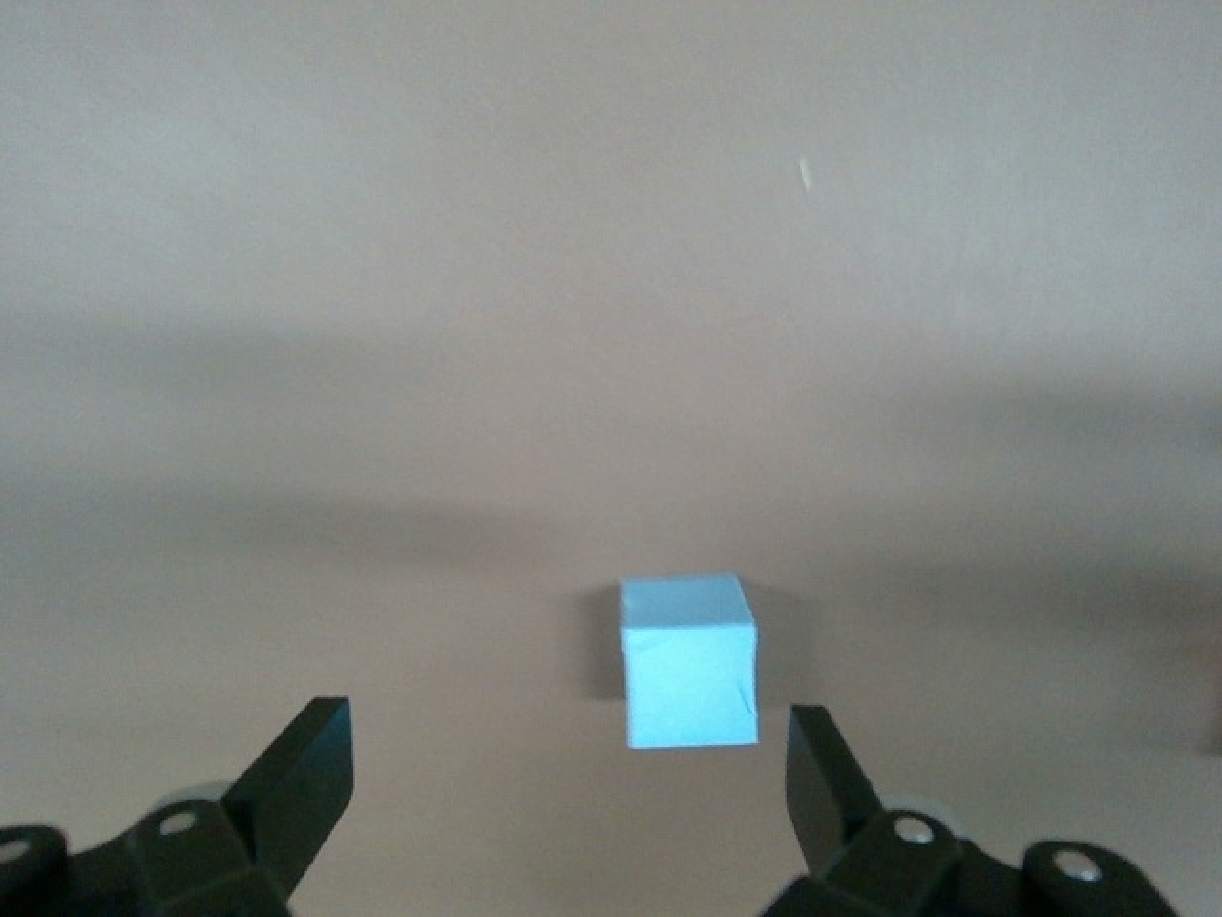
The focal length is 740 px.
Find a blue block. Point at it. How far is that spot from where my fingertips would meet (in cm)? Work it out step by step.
Where the fingertips would meet: pixel (570, 746), depth ≈ 16.4 cm
Blue block: pixel (688, 660), depth ≈ 30.7 cm
Forward = object depth − fingertip depth = 30.7 − 16.4 = 14.3 cm
Right of the fingertips ≈ 4.0 cm
Down from the fingertips ≈ 1.8 cm
Distance = √(forward² + right² + down²) = √(14.3² + 4.0² + 1.8²) = 15.0 cm
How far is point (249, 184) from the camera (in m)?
0.324
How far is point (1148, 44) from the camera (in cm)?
30.9
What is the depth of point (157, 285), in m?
0.334
